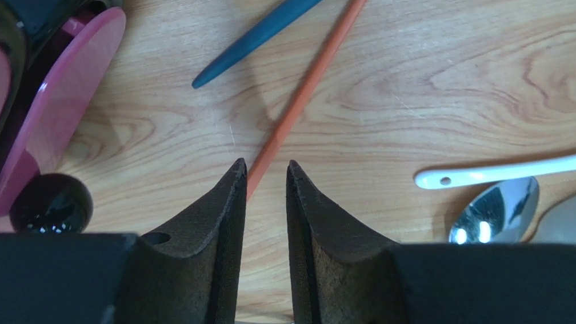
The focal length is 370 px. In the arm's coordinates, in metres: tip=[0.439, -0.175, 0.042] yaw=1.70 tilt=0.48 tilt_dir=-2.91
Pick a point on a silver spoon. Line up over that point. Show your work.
Silver spoon: pixel (498, 216)
Where the gripper would land: (269, 140)
Offset right in the picture ≈ 0.113 m
Offset up in the picture ≈ -0.037 m
Picture right, in the arm's axes = (cos(yaw), sin(yaw)) = (cos(1.70), sin(1.70)) = (-0.129, 0.992)
Picture up, in the arm's axes = (-sin(yaw), cos(yaw)) = (-0.992, -0.129)
Move = offset right · picture right + offset up · picture up = 0.113 · (-0.129, 0.992) + (-0.037) · (-0.992, -0.129) = (0.022, 0.117) m
Target = tip + move = (0.439, -0.175) + (0.022, 0.117) = (0.461, -0.058) m
Distance to move = √(0.022² + 0.117²) = 0.119 m
Lined up already (within 0.02 m)? 0.119 ≥ 0.02, so no
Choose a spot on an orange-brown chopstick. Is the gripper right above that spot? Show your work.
Orange-brown chopstick: pixel (304, 91)
Where the gripper would land: (269, 140)
Offset right in the picture ≈ 0.015 m
Offset up in the picture ≈ 0.024 m
Picture right, in the arm's axes = (cos(yaw), sin(yaw)) = (cos(1.70), sin(1.70)) = (-0.129, 0.992)
Picture up, in the arm's axes = (-sin(yaw), cos(yaw)) = (-0.992, -0.129)
Move = offset right · picture right + offset up · picture up = 0.015 · (-0.129, 0.992) + 0.024 · (-0.992, -0.129) = (-0.026, 0.012) m
Target = tip + move = (0.439, -0.175) + (-0.026, 0.012) = (0.413, -0.163) m
Distance to move = √((-0.026)² + 0.012²) = 0.029 m
Lined up (within 0.02 m)? 0.029 ≥ 0.02, so no
